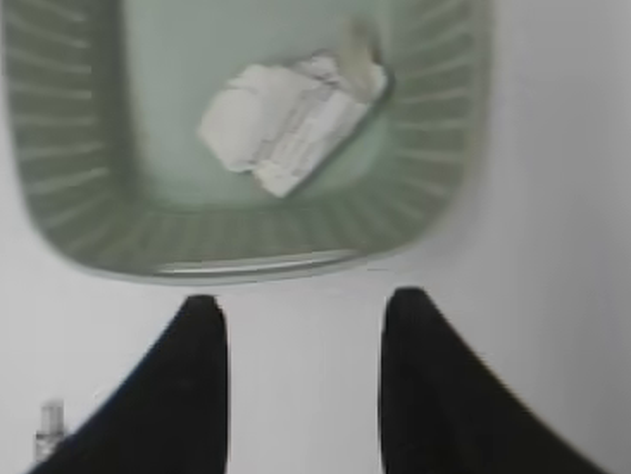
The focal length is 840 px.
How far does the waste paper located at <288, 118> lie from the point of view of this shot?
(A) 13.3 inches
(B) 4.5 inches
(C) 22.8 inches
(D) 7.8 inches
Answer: A
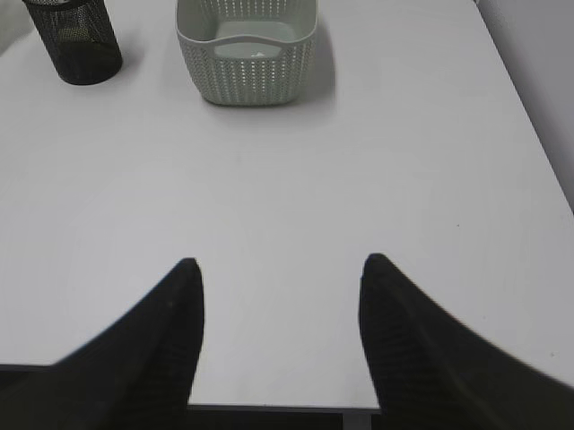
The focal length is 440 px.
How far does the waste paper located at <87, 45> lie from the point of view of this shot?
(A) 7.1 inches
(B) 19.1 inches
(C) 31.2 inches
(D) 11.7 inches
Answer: B
